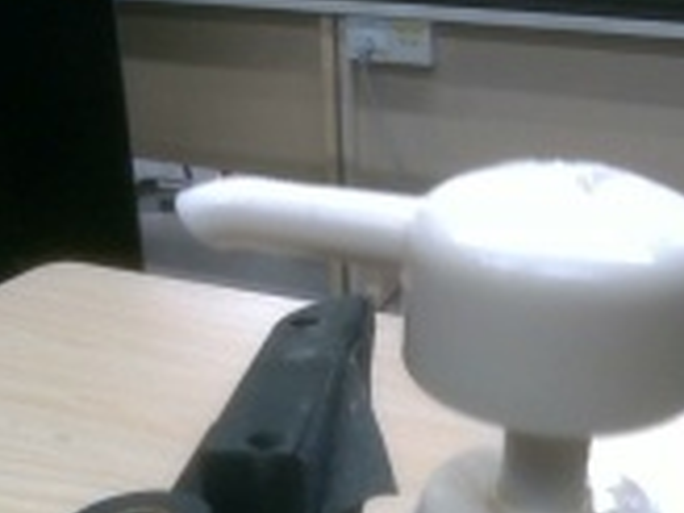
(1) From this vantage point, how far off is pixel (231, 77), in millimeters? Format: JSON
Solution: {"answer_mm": 1929}
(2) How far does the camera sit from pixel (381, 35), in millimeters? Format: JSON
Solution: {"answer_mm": 1732}
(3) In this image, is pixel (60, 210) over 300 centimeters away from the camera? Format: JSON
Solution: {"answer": false}
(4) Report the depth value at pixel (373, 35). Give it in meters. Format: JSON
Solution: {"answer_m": 1.739}
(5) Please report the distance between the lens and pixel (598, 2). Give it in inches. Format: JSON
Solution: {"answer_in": 44.4}
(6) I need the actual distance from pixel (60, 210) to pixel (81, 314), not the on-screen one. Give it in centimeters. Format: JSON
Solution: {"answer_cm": 97.0}
